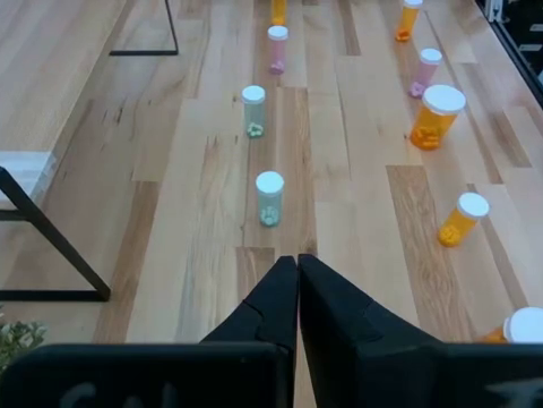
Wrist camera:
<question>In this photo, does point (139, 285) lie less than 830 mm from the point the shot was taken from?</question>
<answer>yes</answer>
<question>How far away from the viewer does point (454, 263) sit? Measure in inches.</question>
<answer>14.6 in</answer>
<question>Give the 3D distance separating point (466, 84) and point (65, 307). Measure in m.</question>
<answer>0.587 m</answer>
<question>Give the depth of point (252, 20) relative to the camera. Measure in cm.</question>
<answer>63.4 cm</answer>
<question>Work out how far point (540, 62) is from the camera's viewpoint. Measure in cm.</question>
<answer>81.2 cm</answer>
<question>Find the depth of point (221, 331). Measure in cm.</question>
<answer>6.3 cm</answer>
